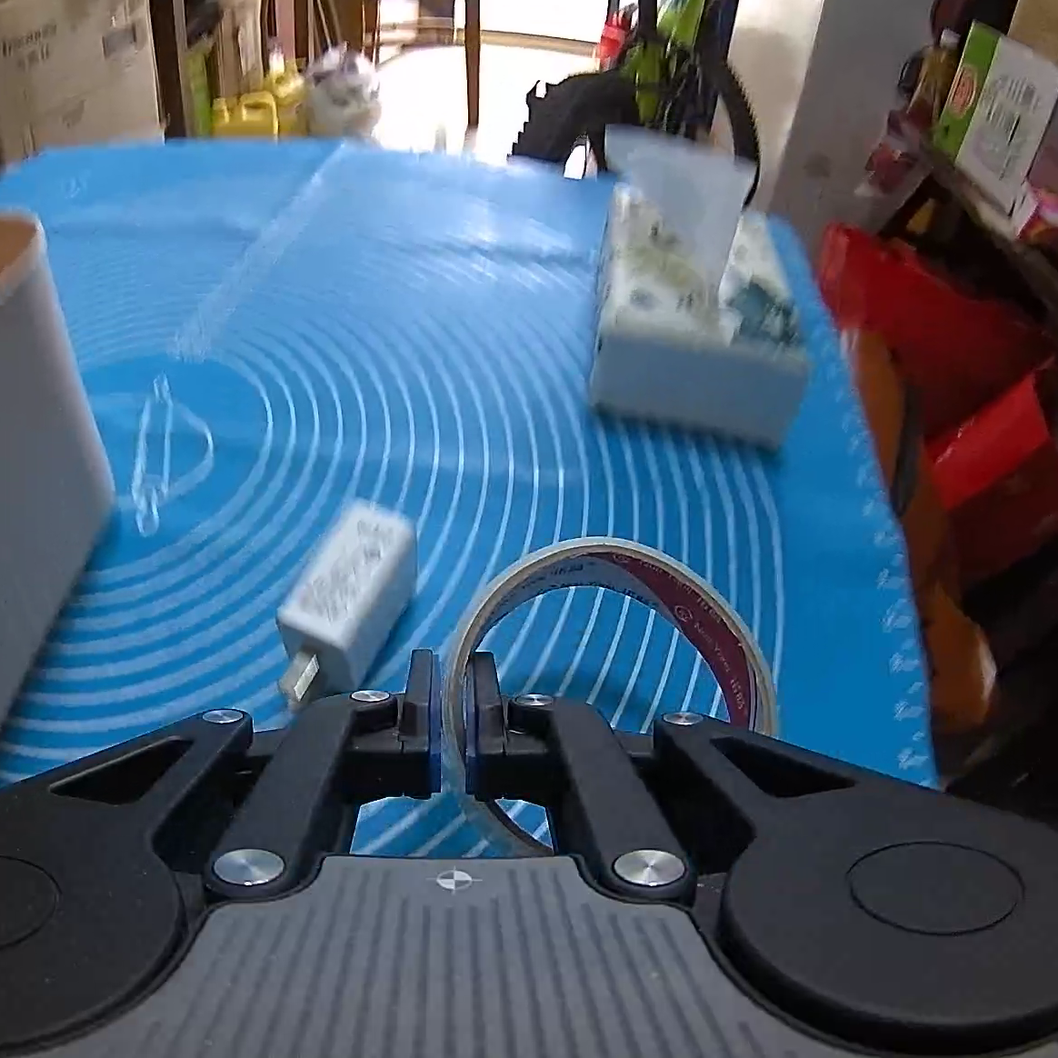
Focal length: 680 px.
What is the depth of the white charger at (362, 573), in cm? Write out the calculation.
True span: about 5.5 cm
Endpoints: (305, 669), (399, 513)
Span in pixels = sqrt((399 - 305)^2 + (669 - 513)^2) = 182 px
Depth = focal length * true span / span in pixels = 680 * 5.5 / 182 = 20.5 cm
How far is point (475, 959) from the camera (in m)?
0.047
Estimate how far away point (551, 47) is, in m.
2.451
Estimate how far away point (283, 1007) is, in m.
0.040
